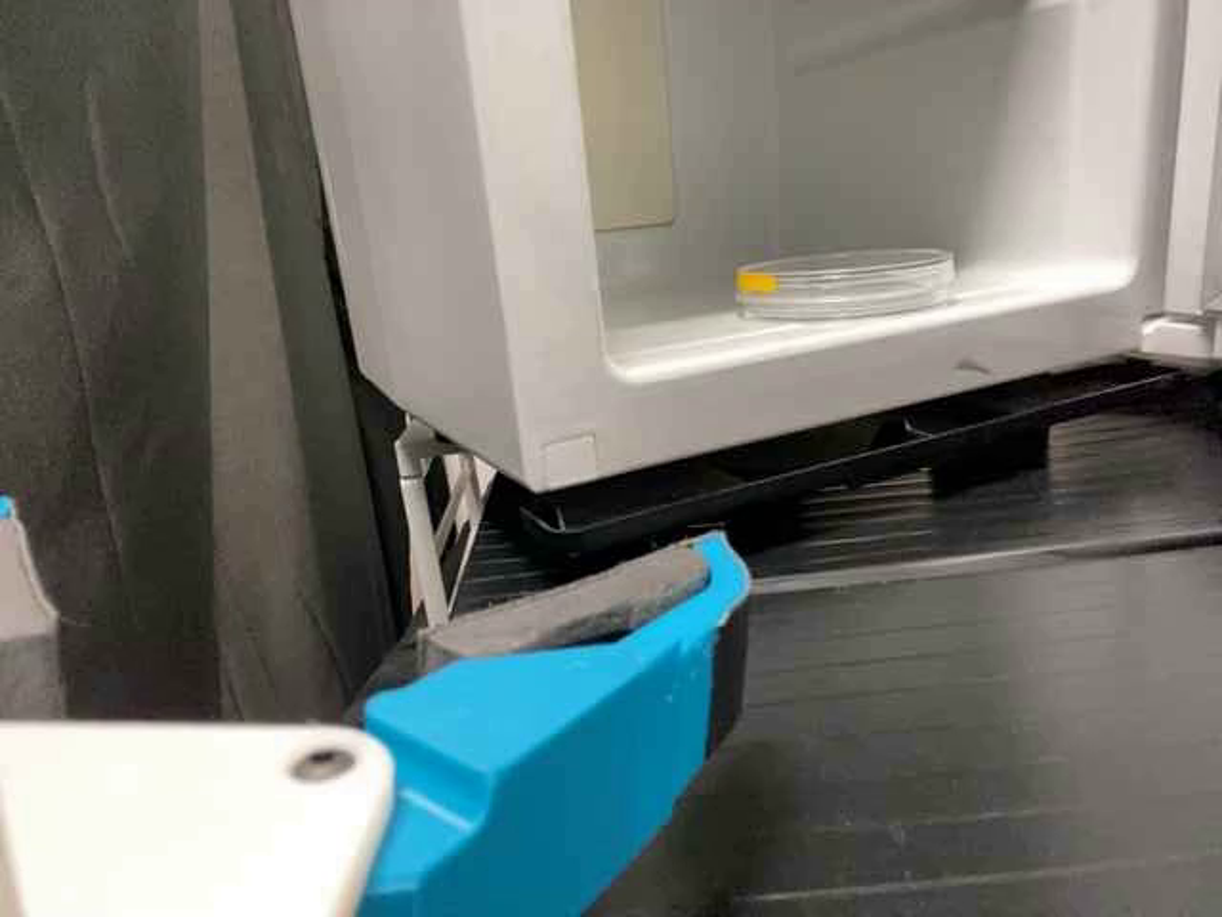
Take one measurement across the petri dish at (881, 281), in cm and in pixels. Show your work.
True size ≈ 9.0 cm
Opposite edges: (737, 292), (952, 278)
Size in the image = sqrt((952 - 737)^2 + (292 - 278)^2) = 215 px
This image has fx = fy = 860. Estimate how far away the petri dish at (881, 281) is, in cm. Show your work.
Distance from the camera = focal length * true size / size in the image = 860 * 9.0 / 215 = 36.0 cm
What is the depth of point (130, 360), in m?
0.69
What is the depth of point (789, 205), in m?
0.61
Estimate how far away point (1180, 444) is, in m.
0.37
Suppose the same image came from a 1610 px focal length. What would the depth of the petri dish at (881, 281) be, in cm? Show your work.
Distance from the camera = focal length * true size / size in the image = 1610 * 9.0 / 215 = 67.4 cm
